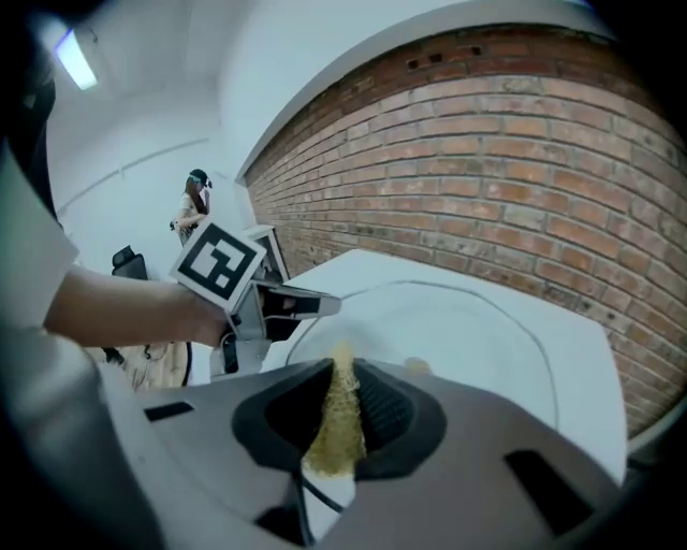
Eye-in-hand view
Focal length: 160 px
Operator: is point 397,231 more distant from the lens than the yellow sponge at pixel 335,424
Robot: Yep.
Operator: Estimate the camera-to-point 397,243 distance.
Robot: Approx. 60.5 cm.
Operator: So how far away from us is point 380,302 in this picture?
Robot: Approx. 34.1 cm.
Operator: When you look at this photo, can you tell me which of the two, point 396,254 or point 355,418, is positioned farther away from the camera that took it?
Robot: Point 396,254.
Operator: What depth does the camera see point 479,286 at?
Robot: Approx. 32.4 cm.
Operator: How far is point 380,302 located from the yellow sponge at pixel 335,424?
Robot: Approx. 27.5 cm.
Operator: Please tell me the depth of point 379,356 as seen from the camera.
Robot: Approx. 23.4 cm.
